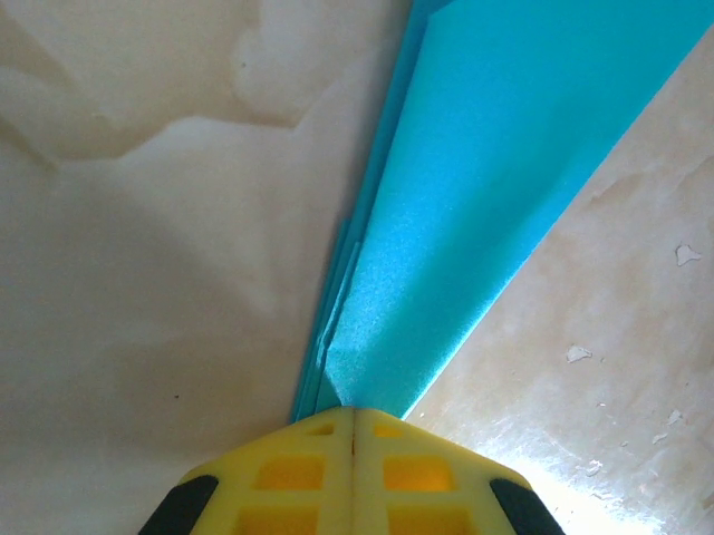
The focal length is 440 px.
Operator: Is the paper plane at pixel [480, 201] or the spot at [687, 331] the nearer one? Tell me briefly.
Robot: That's the paper plane at pixel [480, 201].
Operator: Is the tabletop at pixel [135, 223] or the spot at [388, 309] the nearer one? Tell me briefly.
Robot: That's the tabletop at pixel [135, 223].
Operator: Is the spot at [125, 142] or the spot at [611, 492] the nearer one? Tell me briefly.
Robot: That's the spot at [125, 142].
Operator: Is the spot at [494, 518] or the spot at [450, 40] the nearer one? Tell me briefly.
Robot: That's the spot at [494, 518].
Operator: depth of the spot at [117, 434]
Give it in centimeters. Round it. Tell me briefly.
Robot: Approximately 7 centimeters.
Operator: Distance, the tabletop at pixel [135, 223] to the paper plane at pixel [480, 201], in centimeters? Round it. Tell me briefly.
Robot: Approximately 6 centimeters.
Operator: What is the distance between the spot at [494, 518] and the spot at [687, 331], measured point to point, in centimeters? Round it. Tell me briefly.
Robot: I'd say 14 centimeters.
